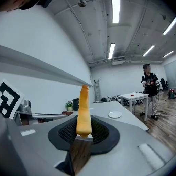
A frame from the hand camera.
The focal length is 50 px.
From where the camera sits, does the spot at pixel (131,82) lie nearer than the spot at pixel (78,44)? no
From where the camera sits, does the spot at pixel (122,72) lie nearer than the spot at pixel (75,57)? no
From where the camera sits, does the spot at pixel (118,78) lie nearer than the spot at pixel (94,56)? no
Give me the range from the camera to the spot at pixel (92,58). 2.92 meters
